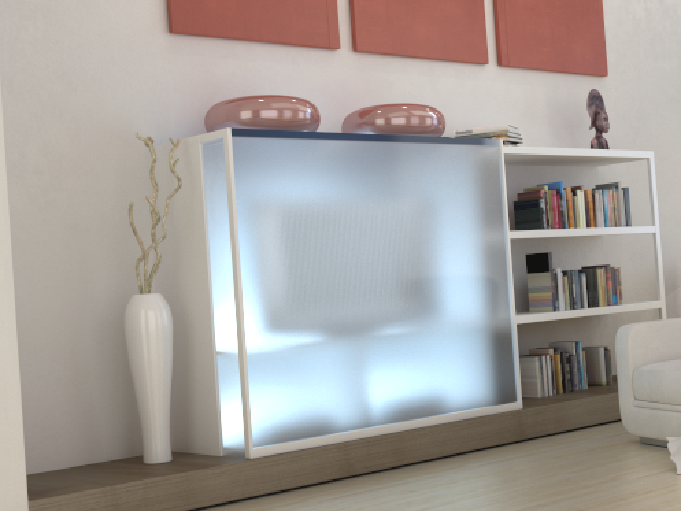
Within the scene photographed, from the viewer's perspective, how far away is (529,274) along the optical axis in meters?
6.94

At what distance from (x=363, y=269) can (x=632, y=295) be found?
115 inches

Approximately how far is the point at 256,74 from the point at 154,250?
42.2 inches

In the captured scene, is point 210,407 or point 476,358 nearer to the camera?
point 210,407

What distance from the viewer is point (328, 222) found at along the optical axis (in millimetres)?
5490

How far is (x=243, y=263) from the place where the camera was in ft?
17.0

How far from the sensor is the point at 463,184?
603cm

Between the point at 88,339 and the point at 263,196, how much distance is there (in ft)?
3.33

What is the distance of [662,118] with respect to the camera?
821cm

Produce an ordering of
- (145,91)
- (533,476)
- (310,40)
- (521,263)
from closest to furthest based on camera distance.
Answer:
(533,476)
(145,91)
(310,40)
(521,263)

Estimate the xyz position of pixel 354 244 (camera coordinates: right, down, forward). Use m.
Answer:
(0.07, -0.05, 5.57)

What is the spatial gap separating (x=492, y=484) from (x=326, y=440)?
825 mm

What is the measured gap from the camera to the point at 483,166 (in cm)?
612

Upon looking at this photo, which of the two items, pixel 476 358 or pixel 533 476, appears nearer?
pixel 533 476

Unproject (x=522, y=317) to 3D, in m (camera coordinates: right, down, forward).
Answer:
(0.99, 0.34, 6.55)

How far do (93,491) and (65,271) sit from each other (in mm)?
1145

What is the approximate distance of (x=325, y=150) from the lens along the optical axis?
18.1ft

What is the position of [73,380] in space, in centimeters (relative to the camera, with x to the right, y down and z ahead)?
(-115, 54, 543)

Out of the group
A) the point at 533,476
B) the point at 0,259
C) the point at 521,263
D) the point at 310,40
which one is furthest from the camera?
the point at 521,263

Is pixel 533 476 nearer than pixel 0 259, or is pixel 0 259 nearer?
pixel 0 259

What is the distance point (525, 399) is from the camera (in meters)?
6.66

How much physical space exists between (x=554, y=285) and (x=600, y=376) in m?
0.66

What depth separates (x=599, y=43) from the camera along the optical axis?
25.5ft
